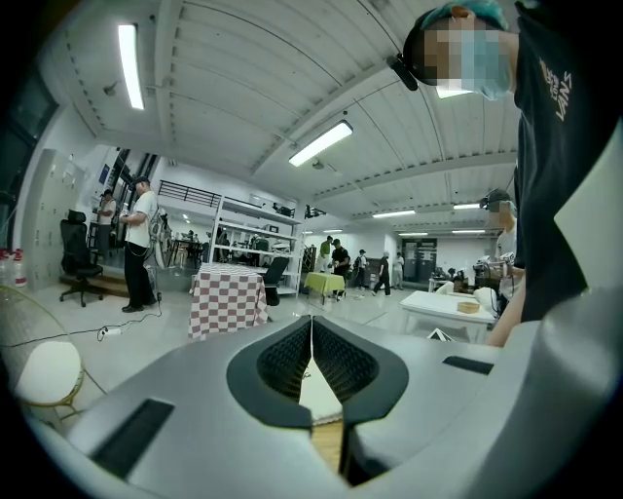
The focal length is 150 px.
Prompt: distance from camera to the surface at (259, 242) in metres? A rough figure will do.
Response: 2.9m

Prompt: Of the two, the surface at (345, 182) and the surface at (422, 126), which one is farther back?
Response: The surface at (345, 182)

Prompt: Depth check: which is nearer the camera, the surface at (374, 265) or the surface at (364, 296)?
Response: The surface at (364, 296)

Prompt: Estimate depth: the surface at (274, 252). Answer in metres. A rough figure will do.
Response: 3.0m

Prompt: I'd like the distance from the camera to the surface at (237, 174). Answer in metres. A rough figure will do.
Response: 3.0m

